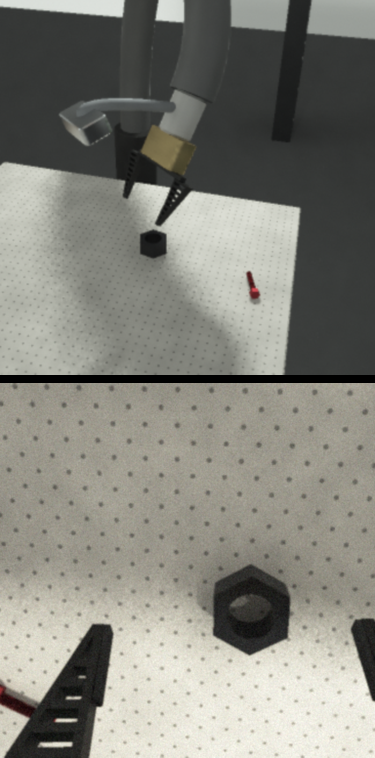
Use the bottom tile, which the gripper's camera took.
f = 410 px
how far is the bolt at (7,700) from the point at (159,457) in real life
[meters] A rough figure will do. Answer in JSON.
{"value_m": 0.17}
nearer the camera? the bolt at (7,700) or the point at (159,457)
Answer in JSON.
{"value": "point at (159,457)"}
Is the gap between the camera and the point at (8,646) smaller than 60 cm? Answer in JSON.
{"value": true}
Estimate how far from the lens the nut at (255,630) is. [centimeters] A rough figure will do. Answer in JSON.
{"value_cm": 22}
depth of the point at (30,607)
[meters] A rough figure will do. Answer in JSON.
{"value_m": 0.24}
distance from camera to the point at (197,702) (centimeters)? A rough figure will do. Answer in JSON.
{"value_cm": 25}
